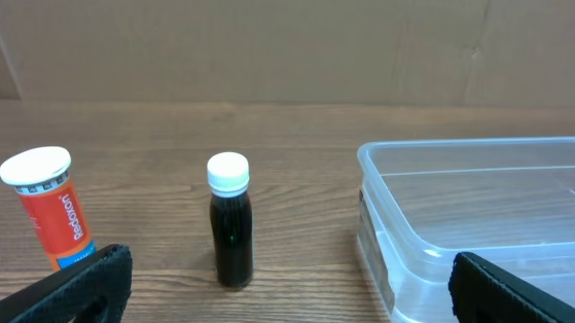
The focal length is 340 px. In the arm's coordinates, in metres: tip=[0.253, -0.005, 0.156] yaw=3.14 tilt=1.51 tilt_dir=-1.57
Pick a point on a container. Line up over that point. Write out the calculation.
Container: pixel (509, 200)
Going straight down, the gripper lands: below the image
Gap right in the image ≈ 0.243 m
Gap up in the image ≈ 0.215 m
Image right, in the arm's axes = (cos(yaw), sin(yaw)) = (cos(3.14), sin(3.14)) = (-1.000, 0.002)
Image up, in the arm's axes = (-sin(yaw), cos(yaw)) = (-0.002, -1.000)
Move = gap right × image right + gap up × image up = 0.243 × (-1.000, 0.002) + 0.215 × (-0.002, -1.000) = (-0.243, -0.215) m
Target = tip + move = (0.253, -0.005) + (-0.243, -0.215) = (0.010, -0.220) m
Length of the move = √((-0.243)² + (-0.215)²) = 0.324 m
Lined up already (within 0.02 m)? 0.324 ≥ 0.02, so no
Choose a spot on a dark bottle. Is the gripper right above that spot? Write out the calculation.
Dark bottle: pixel (230, 211)
Going straight down, the gripper lands: below the image
Gap right in the image ≈ -0.038 m
Gap up in the image ≈ 0.118 m
Image right, in the arm's axes = (cos(yaw), sin(yaw)) = (cos(3.14), sin(3.14)) = (-1.000, 0.002)
Image up, in the arm's axes = (-sin(yaw), cos(yaw)) = (-0.002, -1.000)
Move = gap right × image right + gap up × image up = -0.038 × (-1.000, 0.002) + 0.118 × (-0.002, -1.000) = (0.038, -0.118) m
Target = tip + move = (0.253, -0.005) + (0.038, -0.118) = (0.291, -0.123) m
Length of the move = √(0.038² + (-0.118)²) = 0.124 m
Lined up (within 0.02 m)? 0.124 ≥ 0.02, so no
